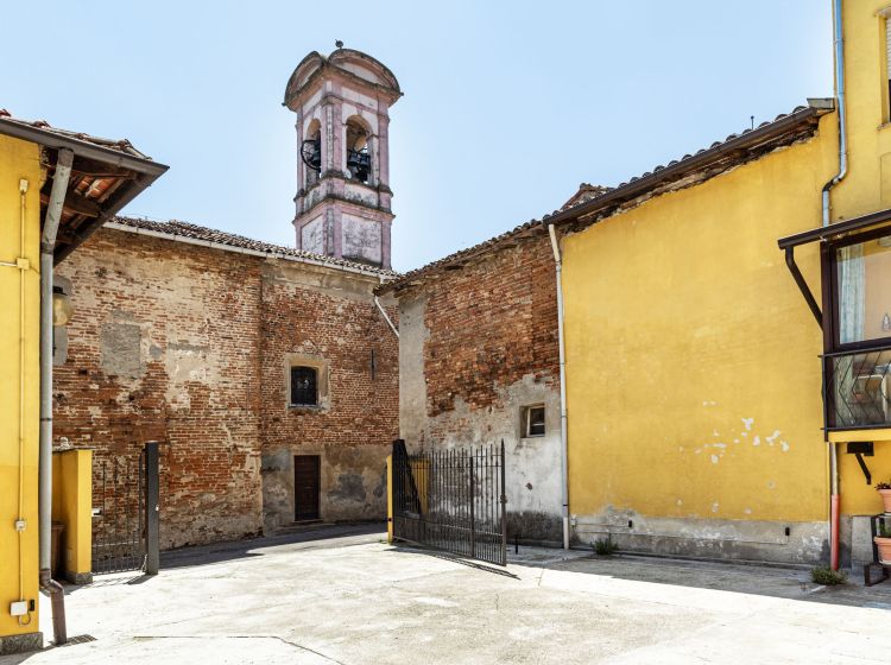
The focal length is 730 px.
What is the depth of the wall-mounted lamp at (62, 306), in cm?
700.8
